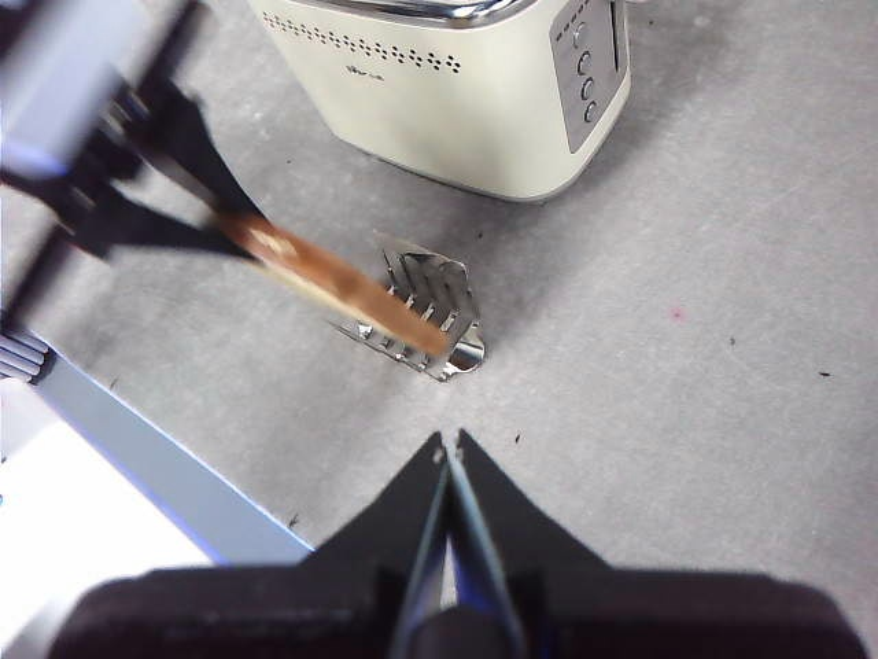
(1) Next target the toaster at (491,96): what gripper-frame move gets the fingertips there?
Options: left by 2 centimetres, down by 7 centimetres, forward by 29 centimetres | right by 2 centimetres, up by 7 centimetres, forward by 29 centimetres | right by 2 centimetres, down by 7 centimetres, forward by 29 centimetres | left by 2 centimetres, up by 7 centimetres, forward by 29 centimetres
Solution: right by 2 centimetres, up by 7 centimetres, forward by 29 centimetres
